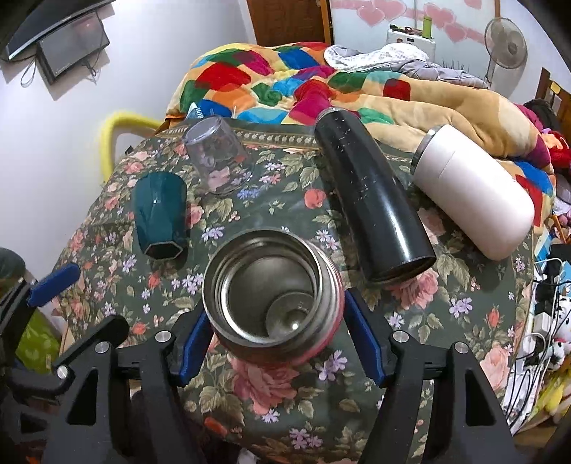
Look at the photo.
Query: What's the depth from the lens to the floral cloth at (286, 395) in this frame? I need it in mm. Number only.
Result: 147
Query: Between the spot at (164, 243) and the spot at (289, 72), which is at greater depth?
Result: spot at (289, 72)
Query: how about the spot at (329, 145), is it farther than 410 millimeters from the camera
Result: Nope
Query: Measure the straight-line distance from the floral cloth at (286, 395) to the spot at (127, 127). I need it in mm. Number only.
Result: 1455
